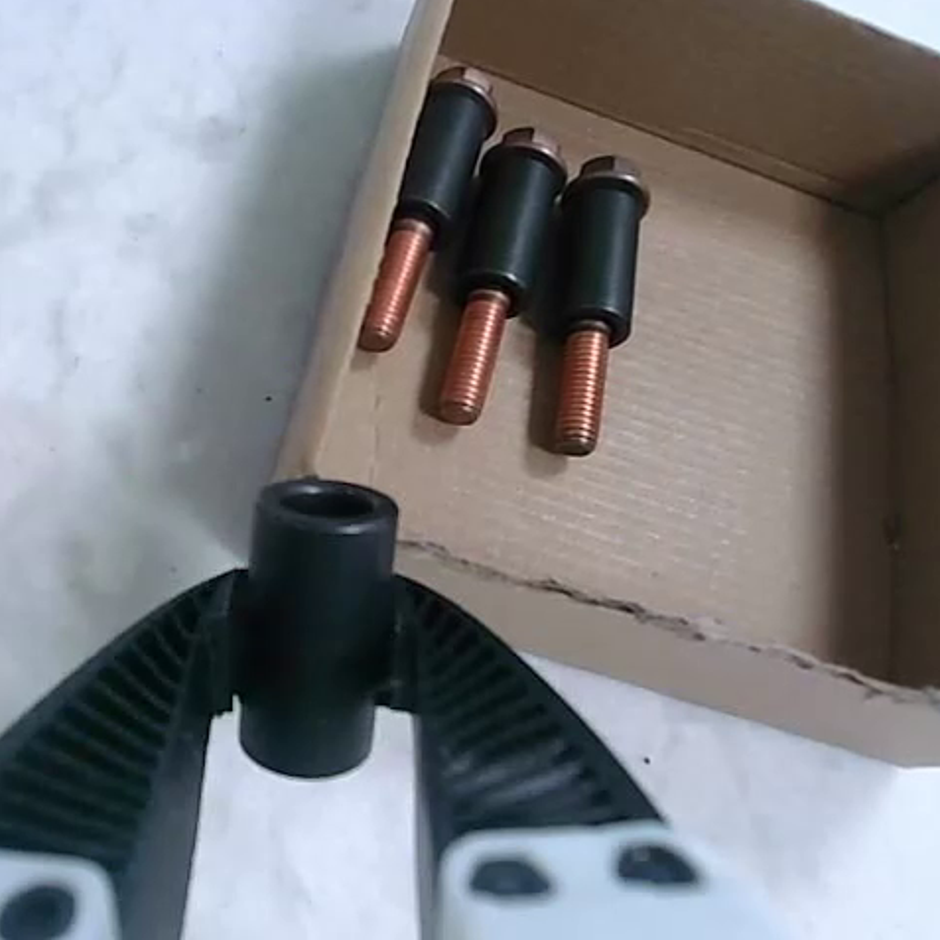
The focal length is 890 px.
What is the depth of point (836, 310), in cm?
23.2
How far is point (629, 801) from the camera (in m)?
0.086
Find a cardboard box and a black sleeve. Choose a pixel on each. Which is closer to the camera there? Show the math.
Cardboard box: at (801, 430), depth ≈ 21.6 cm
Black sleeve: at (322, 566), depth ≈ 11.5 cm
Depths: 11.5 < 21.6
Closer: black sleeve
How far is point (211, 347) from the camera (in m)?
0.189
